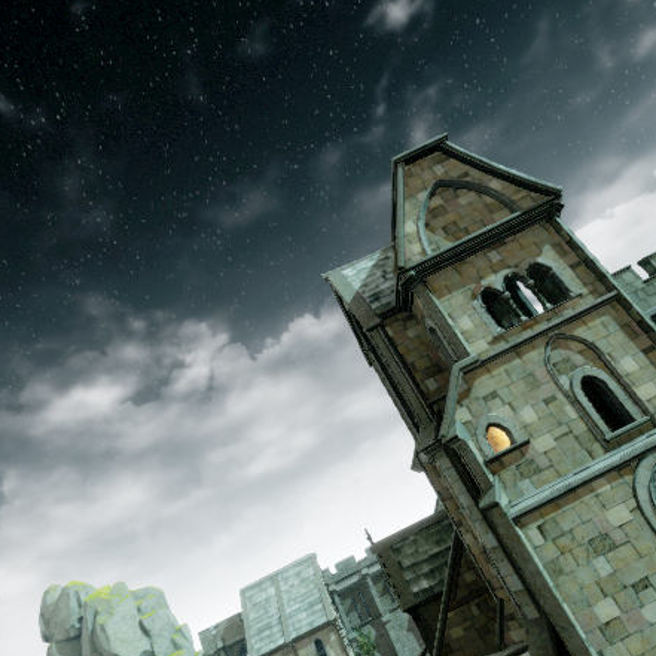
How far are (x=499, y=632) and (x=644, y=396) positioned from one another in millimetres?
10619

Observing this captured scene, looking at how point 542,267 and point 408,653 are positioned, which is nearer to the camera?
point 542,267

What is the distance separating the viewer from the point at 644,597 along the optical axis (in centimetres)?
1291

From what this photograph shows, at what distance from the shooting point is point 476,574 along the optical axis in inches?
884

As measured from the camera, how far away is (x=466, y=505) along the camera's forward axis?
16.4m

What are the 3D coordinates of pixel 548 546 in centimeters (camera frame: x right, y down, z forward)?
(623, 622, 1362)

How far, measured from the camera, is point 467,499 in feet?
53.8

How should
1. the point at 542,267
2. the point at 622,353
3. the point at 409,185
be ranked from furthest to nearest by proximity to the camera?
1. the point at 409,185
2. the point at 542,267
3. the point at 622,353

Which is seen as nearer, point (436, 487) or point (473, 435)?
point (473, 435)

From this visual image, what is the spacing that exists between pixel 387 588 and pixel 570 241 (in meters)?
45.9

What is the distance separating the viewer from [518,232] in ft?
59.6

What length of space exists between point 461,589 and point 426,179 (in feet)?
60.9

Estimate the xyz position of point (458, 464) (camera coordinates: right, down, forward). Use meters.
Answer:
(4.59, 4.84, 16.84)

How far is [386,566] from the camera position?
79.5 feet

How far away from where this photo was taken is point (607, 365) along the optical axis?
15.8 meters

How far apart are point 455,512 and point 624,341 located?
9.19 metres

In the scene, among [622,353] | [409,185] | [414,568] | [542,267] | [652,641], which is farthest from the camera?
[414,568]

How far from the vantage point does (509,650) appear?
57.8 feet

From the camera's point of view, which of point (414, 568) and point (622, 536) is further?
point (414, 568)

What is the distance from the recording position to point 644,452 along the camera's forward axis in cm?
1435

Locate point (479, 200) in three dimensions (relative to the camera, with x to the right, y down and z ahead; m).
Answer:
(5.86, -4.94, 18.92)

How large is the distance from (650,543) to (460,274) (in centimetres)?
990

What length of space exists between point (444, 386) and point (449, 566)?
9.94m
